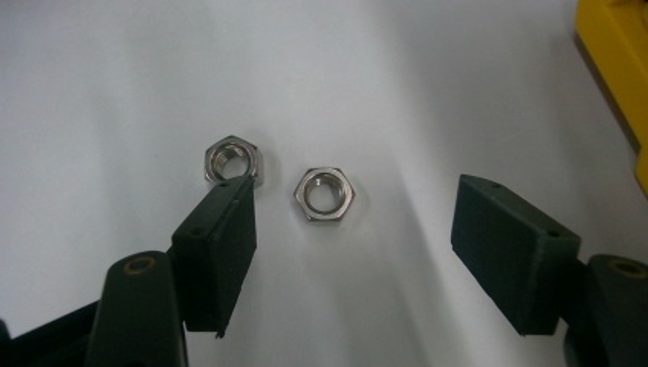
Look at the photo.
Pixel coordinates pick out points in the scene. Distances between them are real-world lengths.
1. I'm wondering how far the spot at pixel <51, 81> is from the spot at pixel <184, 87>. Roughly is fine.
It's about 6 cm.
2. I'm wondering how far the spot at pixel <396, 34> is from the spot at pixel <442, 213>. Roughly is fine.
It's about 8 cm.
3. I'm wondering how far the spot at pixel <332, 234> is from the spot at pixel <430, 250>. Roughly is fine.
It's about 4 cm.
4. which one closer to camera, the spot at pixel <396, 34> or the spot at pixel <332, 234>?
the spot at pixel <332, 234>
